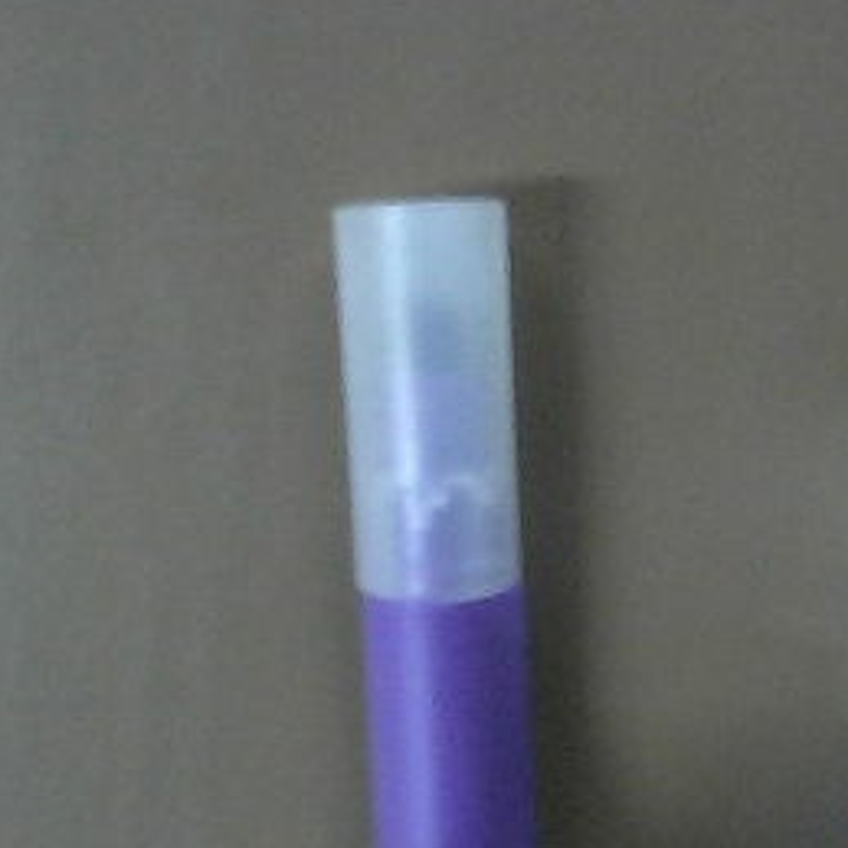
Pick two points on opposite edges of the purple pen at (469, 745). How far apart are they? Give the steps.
True span ≈ 1.5 cm
Endpoints: (370, 751), (527, 743)
Span in the image = √((527 - 370)² + (751 - 743)²) = 157 px
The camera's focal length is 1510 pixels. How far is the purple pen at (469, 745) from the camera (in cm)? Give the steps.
Distance = focal length × true span / span in the image = 1510 × 1.5 / 157 = 14.4 cm
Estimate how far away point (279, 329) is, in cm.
14.5
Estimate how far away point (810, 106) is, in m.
0.141
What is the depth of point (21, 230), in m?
0.143
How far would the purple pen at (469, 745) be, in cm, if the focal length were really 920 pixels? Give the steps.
Distance = focal length × true span / span in the image = 920 × 1.5 / 157 = 8.8 cm
